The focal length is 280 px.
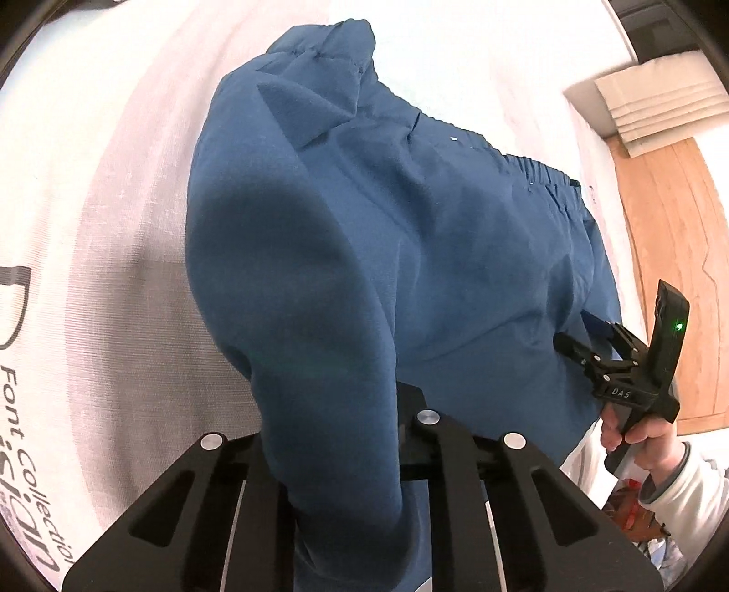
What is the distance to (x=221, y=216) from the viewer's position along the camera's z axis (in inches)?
2.39

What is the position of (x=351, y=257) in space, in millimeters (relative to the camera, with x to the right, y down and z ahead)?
(-3, -10, 67)

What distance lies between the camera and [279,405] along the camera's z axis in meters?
0.06

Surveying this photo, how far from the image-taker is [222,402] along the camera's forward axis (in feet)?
0.37

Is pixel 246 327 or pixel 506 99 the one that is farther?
pixel 506 99

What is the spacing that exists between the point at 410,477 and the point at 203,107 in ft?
0.62

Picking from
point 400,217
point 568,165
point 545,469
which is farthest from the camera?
point 568,165

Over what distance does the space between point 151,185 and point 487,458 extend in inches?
6.80

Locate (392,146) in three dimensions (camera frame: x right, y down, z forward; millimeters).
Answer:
(16, -84, 137)

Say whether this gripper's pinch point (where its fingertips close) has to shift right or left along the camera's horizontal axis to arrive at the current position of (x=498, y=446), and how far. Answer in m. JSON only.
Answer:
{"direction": "right", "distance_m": 0.038}

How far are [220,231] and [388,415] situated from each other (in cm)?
6.0

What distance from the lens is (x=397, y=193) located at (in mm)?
143

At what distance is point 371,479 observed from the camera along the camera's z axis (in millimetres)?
54

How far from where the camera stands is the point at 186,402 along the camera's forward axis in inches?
4.04

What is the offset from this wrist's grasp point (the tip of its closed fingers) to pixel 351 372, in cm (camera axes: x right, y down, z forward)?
(-0.2, -1.8, -6.9)

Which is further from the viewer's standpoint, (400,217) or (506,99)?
(506,99)

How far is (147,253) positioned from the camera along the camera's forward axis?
0.10 m

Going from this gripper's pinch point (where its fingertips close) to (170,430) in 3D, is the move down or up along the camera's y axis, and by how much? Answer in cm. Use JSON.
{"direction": "down", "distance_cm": 2.5}

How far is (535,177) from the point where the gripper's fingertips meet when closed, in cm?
25.3

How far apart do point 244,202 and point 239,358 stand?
38 millimetres

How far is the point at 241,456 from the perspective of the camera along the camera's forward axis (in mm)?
63

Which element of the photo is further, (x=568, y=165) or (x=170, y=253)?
(x=568, y=165)

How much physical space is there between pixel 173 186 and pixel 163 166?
0.044ft

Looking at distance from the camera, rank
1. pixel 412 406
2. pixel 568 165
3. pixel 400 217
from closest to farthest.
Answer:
1. pixel 412 406
2. pixel 400 217
3. pixel 568 165

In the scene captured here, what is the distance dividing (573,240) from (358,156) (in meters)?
0.26

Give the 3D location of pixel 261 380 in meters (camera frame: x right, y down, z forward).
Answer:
(-0.024, 0.019, 0.060)

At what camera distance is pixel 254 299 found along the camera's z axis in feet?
0.20
